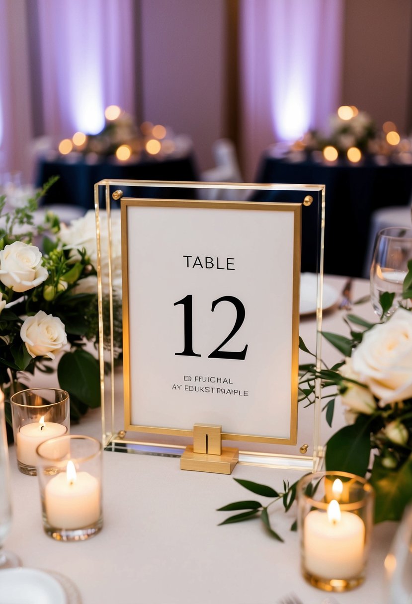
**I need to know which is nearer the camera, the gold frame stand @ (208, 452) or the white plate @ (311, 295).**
the gold frame stand

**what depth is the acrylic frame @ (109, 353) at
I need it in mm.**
about 1029 millimetres

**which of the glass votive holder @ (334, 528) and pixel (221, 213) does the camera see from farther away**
pixel (221, 213)

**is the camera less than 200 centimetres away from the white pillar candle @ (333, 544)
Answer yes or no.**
yes

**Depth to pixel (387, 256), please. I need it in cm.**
about 116.7 centimetres

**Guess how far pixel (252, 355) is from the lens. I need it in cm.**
about 95.4 centimetres

